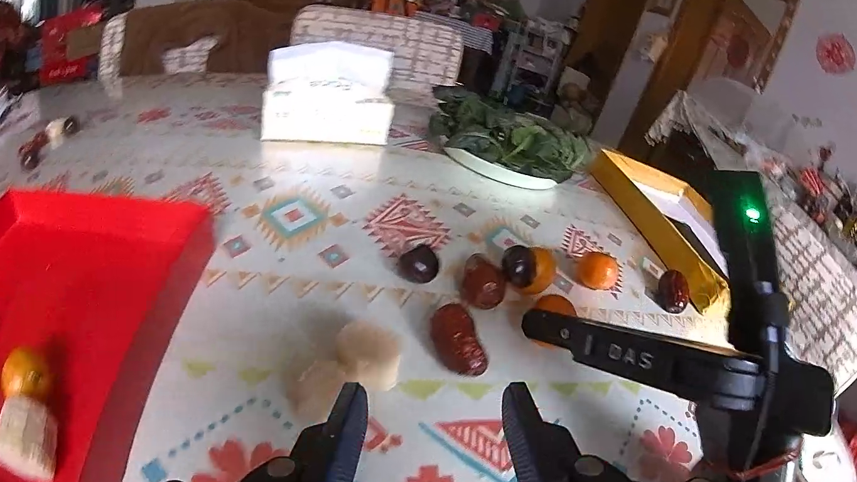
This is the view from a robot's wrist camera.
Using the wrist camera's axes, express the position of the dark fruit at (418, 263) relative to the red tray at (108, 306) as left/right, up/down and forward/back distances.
Right: 7.4 inches, up: 1.1 inches, forward: 3.0 inches.
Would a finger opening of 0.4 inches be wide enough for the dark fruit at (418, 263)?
No.
